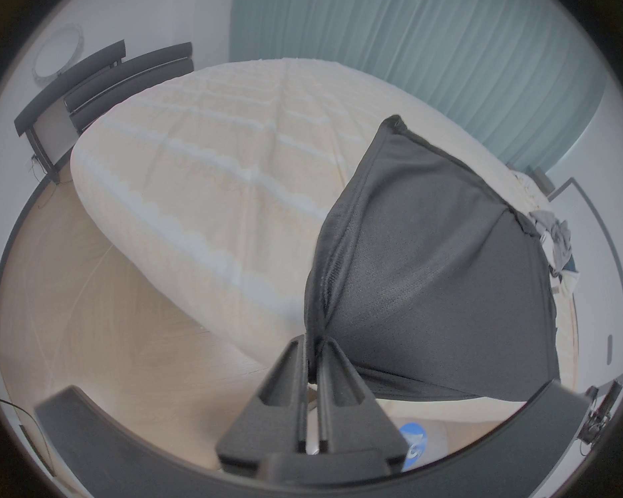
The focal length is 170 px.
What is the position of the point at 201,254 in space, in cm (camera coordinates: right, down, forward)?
(-7.2, 0.4, 10.2)

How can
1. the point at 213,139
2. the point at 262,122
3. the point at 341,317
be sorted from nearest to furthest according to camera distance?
the point at 341,317, the point at 213,139, the point at 262,122

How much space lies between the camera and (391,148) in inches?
7.73

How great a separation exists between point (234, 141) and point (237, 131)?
22mm

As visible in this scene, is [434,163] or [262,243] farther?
[434,163]

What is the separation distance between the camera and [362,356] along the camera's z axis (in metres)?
0.103

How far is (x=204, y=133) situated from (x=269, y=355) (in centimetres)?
22.5

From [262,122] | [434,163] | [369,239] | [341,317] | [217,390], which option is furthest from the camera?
[217,390]

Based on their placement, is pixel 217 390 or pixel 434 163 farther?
pixel 217 390

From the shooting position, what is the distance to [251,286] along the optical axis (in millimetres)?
101

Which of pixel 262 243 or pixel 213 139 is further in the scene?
pixel 213 139

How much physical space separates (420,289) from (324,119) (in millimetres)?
241

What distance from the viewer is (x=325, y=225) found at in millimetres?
125

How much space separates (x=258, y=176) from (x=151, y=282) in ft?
0.394

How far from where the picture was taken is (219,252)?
10.4 cm

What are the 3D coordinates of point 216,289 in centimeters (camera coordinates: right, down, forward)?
(-5.9, 2.5, 9.7)

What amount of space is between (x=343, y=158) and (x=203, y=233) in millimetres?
155

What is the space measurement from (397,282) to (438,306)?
1.85 inches

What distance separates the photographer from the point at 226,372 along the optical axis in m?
0.392

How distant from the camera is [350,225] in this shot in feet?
0.408

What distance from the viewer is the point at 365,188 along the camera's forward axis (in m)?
0.144

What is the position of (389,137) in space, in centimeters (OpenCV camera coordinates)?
(11.4, -16.3, 21.2)

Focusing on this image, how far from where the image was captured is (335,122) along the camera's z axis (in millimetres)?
215
